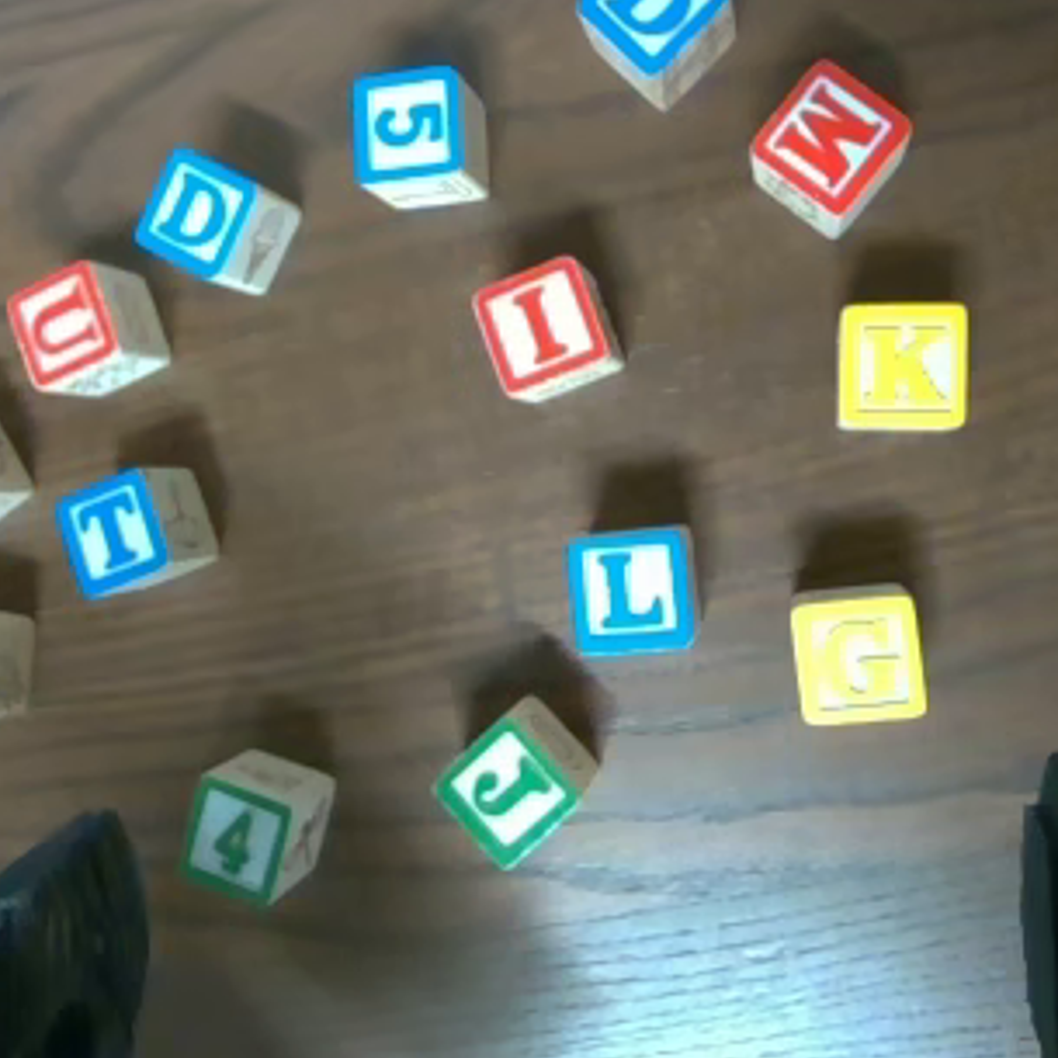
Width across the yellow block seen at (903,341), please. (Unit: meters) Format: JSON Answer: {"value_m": 0.030}
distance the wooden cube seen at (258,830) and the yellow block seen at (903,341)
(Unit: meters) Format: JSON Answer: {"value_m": 0.216}
